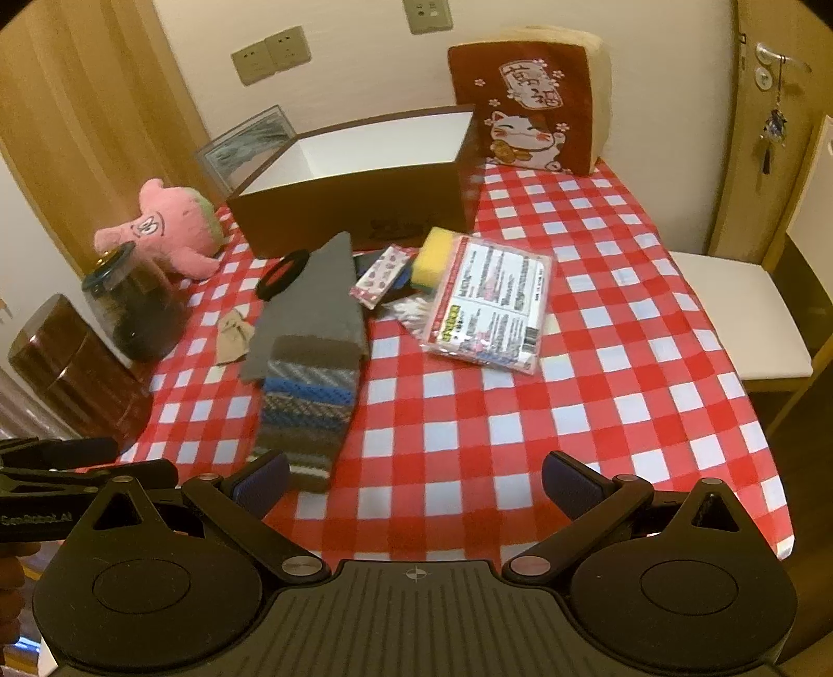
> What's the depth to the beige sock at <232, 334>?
About 0.443 m.
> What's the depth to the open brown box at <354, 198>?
About 0.455 m.
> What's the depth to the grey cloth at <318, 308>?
About 0.415 m.
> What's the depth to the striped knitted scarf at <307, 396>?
About 0.349 m.
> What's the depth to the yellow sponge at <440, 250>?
About 0.397 m.
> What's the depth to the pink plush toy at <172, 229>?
About 0.518 m.
